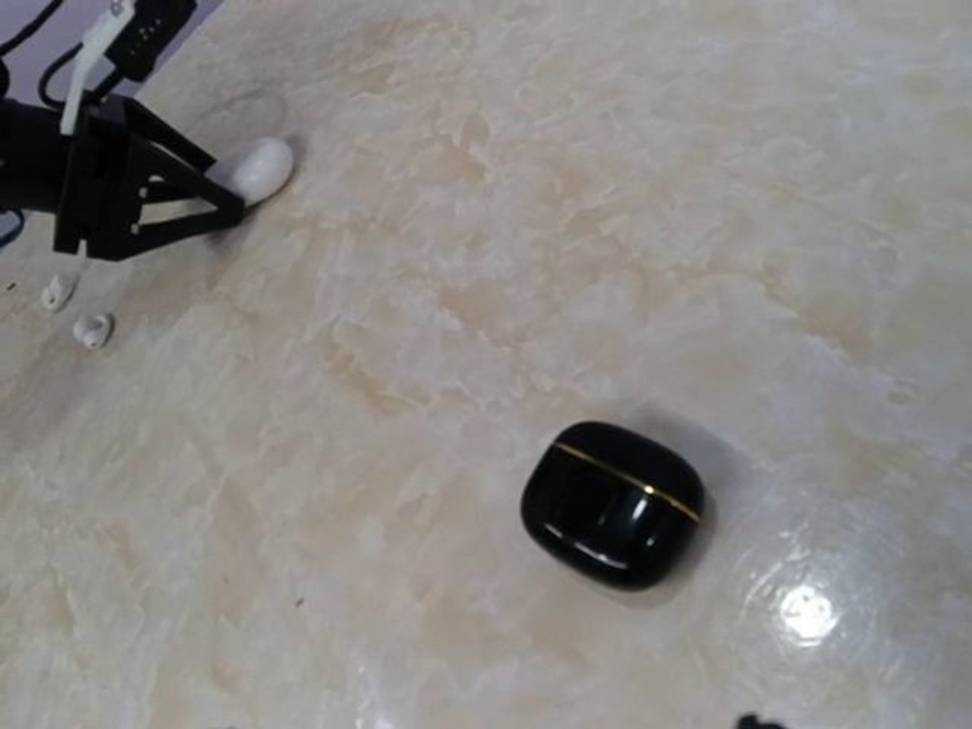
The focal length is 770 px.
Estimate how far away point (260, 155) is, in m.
0.425
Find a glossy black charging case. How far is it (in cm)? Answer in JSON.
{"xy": [612, 501], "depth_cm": 21.8}
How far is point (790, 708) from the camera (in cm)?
18.7
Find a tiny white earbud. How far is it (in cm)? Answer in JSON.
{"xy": [93, 330], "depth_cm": 45.4}
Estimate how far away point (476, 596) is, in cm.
25.0
